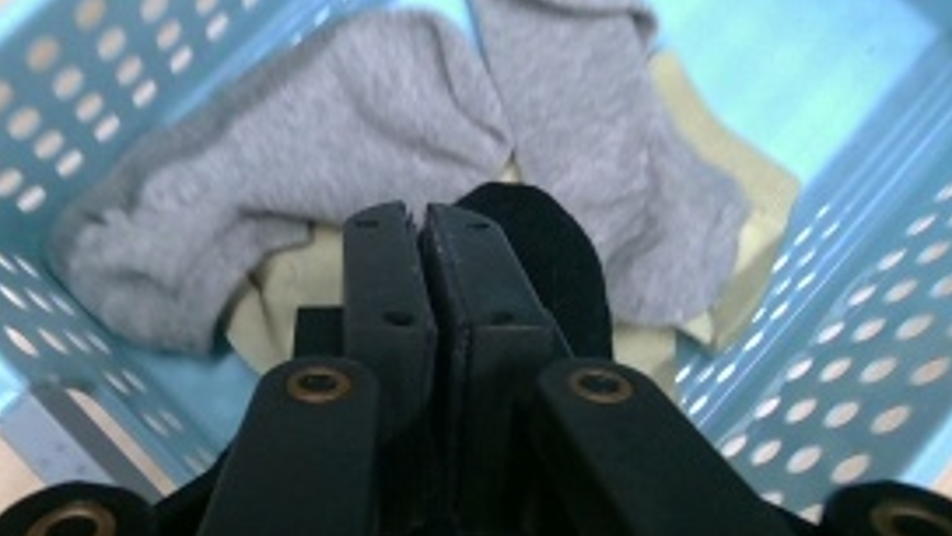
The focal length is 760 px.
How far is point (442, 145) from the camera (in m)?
0.24
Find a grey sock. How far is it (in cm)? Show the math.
Location: (362, 124)
Opposite edges: (81, 300), (479, 59)
Size in the image = sqrt((479 - 81)**2 + (300 - 59)**2) = 465 px
Actual size ~ 14.4 cm
Depth = focal length * actual size / size in the image = 760 * 14.4 / 465 = 23.5 cm
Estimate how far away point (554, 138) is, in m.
0.24
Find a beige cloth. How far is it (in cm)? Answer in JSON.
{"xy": [295, 282], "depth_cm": 23.4}
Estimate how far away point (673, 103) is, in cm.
24.2
